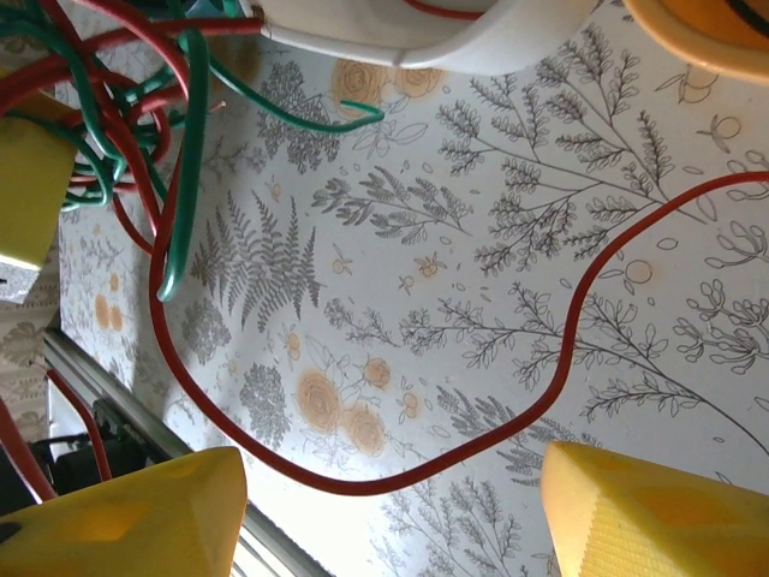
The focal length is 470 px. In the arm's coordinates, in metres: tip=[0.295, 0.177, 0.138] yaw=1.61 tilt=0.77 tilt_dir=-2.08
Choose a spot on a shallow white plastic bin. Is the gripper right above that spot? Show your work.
Shallow white plastic bin: at (386, 33)
Where the gripper would land: (589, 357)
Error right in the image ≈ -0.097 m
Error up in the image ≈ 0.154 m
Image right, in the arm's axes = (cos(yaw), sin(yaw)) = (cos(1.61), sin(1.61)) = (-0.039, 0.999)
Image up, in the arm's axes = (-sin(yaw), cos(yaw)) = (-0.999, -0.039)
Move = error right × image right + error up × image up = -0.097 × (-0.039, 0.999) + 0.154 × (-0.999, -0.039) = (-0.150, -0.103) m
Goal = tip + move = (0.295, 0.177) + (-0.150, -0.103) = (0.145, 0.074) m
Length of the move = √((-0.150)² + (-0.103)²) = 0.182 m
Lined up (within 0.02 m)? 0.182 ≥ 0.02, so no
